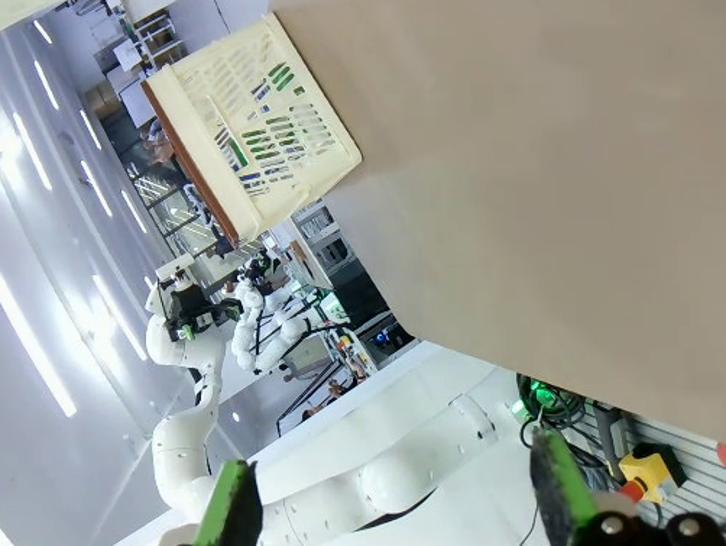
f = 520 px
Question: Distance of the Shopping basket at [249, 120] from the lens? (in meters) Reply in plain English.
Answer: The estimated depth of the Shopping basket at [249, 120] from the camera is 0.657m.

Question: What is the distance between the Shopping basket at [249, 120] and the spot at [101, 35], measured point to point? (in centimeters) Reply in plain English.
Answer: The Shopping basket at [249, 120] and the spot at [101, 35] sit about 689.1cm from each other.

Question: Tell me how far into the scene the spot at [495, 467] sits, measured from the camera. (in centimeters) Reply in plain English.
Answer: Measured from the camera, the spot at [495, 467] is 210.8cm away.

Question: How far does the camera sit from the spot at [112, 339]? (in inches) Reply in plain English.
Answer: The estimated depth of the spot at [112, 339] from the camera is 197.5in.

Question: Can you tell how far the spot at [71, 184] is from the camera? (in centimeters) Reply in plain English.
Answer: The estimated depth of the spot at [71, 184] from the camera is 568.6cm.

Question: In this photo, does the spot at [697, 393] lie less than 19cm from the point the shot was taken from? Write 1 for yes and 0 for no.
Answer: 0

